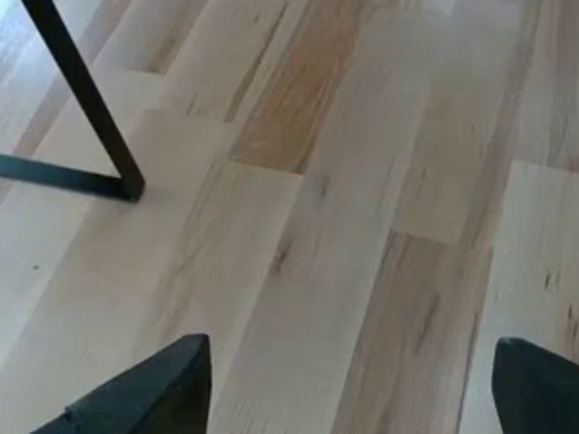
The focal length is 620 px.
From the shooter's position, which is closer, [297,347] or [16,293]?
[297,347]

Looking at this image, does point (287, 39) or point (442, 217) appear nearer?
point (442, 217)

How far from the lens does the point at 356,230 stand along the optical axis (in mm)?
259

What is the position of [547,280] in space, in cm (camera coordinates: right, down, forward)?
(10.1, 2.5, 23.7)

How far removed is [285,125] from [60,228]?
112mm

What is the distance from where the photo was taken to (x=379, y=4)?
1.098 ft

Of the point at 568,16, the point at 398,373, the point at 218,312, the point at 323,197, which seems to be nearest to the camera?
the point at 398,373

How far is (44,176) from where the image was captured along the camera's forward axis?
0.295 metres

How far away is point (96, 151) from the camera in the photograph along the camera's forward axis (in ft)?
0.981

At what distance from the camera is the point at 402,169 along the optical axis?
27.4 cm

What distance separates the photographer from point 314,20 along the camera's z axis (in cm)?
33.4

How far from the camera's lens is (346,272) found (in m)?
0.249

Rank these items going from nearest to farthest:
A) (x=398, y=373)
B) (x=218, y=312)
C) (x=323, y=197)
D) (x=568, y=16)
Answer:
(x=398, y=373) < (x=218, y=312) < (x=323, y=197) < (x=568, y=16)

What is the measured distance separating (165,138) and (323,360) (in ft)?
0.444

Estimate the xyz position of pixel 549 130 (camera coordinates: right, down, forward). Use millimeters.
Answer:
(117, -38, 277)

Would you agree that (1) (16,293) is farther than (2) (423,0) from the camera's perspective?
No

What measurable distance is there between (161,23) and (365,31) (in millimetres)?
111

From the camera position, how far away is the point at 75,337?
9.67 inches

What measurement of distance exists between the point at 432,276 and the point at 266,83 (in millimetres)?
132

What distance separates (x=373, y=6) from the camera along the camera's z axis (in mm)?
334

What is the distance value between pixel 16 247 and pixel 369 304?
15.6 centimetres

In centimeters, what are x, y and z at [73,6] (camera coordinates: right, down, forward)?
(-12.2, -11.9, 36.3)

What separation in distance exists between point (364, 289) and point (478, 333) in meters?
0.047
